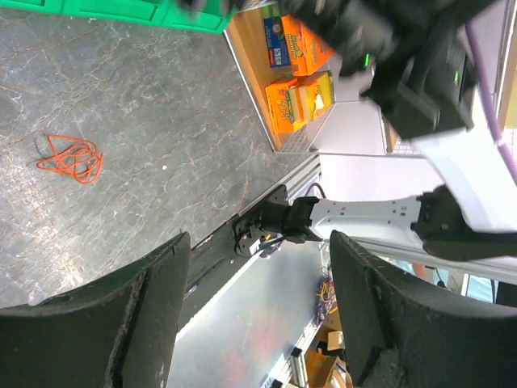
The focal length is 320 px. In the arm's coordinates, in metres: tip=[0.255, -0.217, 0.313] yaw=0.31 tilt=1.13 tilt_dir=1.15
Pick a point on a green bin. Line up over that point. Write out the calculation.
Green bin: at (149, 12)
Going straight down, the gripper lands at: (17, 192)
Offset right in the image ≈ 0.137 m
Offset up in the image ≈ 0.208 m
Image right, in the arm's axes = (cos(yaw), sin(yaw)) = (cos(0.31), sin(0.31)) = (0.952, 0.305)
Image up, in the arm's axes = (-sin(yaw), cos(yaw)) = (-0.305, 0.952)
Move = offset right × image right + offset up × image up = 0.137 × (0.952, 0.305) + 0.208 × (-0.305, 0.952) = (0.067, 0.240) m
Target = tip + move = (0.255, -0.217) + (0.067, 0.240) = (0.322, 0.023) m
Distance to move = √(0.067² + 0.240²) = 0.249 m
Lined up before moving (within 0.02 m)? 0.249 ≥ 0.02, so no
